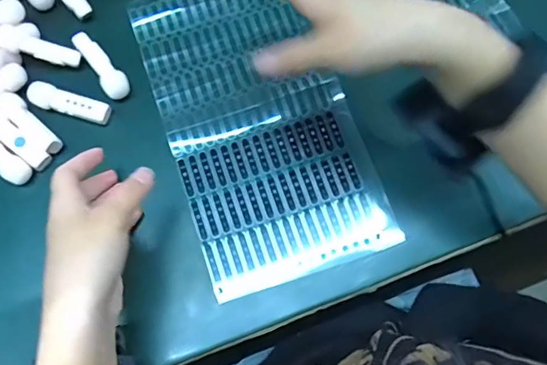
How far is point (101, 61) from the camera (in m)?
0.39
